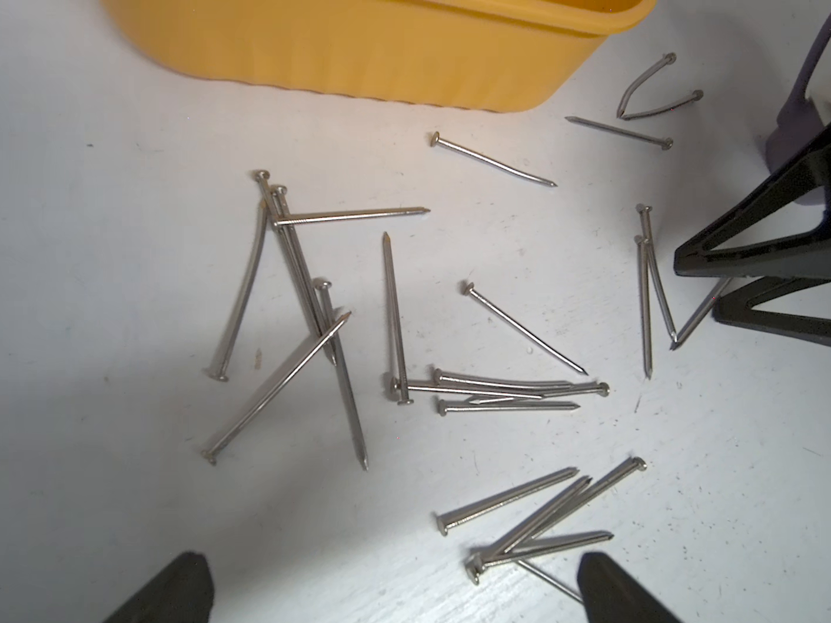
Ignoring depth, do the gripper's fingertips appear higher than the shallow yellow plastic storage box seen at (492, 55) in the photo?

no

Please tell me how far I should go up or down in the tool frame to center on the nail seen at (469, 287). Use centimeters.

up by 2.7 cm

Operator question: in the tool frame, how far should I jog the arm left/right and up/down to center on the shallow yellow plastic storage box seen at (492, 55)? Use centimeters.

right by 4.0 cm, up by 11.6 cm

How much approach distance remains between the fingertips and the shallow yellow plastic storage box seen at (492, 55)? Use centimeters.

14.2 cm

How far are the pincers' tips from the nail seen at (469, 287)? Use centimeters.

12.4 cm

